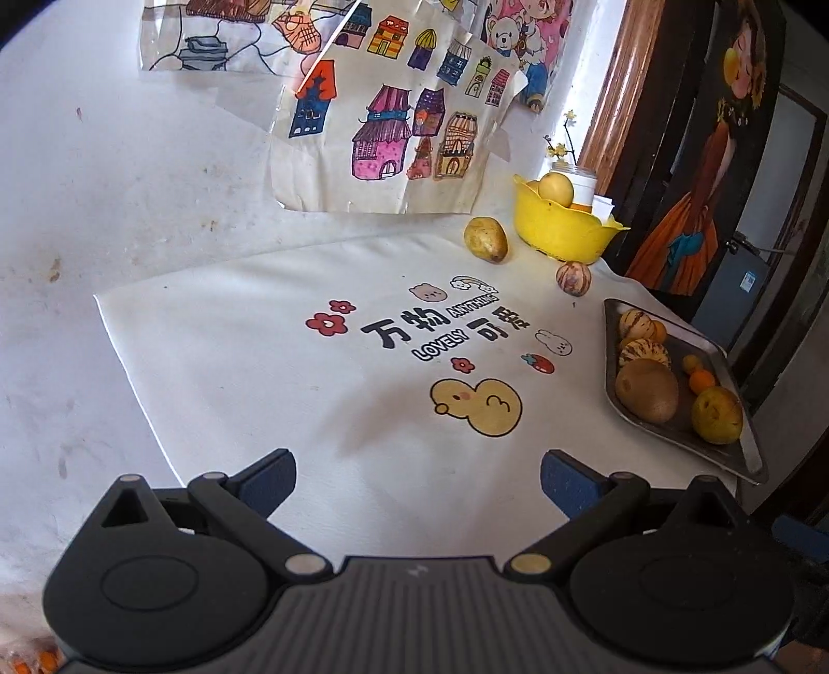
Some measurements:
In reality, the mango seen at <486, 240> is 6 cm wide.
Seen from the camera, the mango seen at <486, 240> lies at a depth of 47 cm.
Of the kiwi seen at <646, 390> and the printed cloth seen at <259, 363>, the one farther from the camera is the kiwi.
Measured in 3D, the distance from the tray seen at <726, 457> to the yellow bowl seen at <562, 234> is 40 cm.
